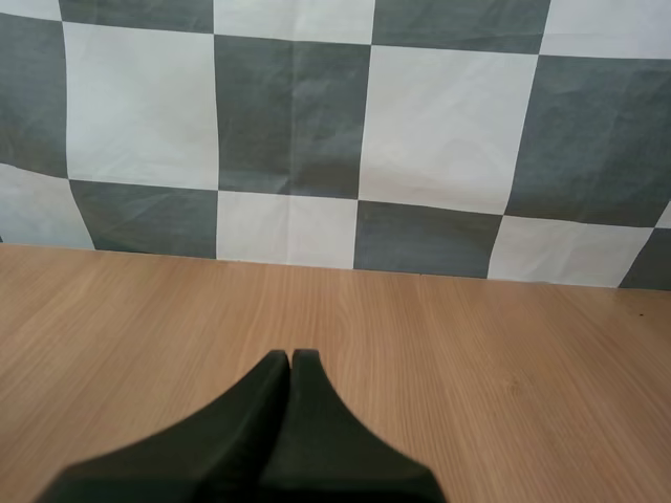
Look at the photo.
The surface at (606, 395) and the surface at (603, 55) sit about 30 centimetres from each other.
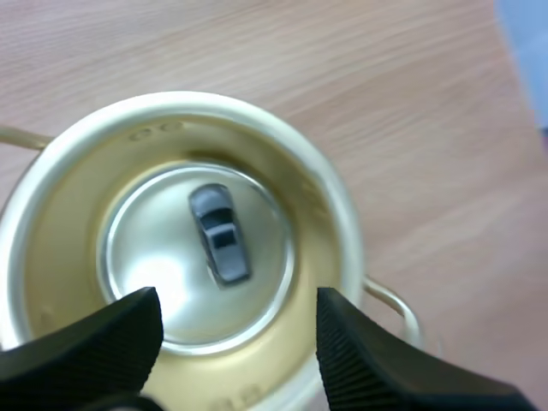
The surface at (101, 290) and the surface at (488, 277) sit about 28 centimetres from each other.
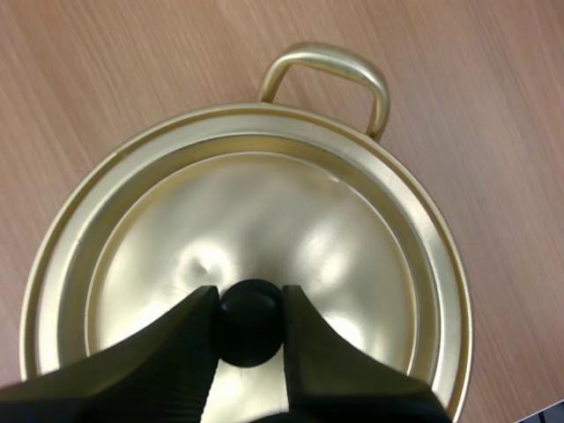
The surface at (178, 152) and the surface at (308, 225) sit about 6 centimetres from each other.
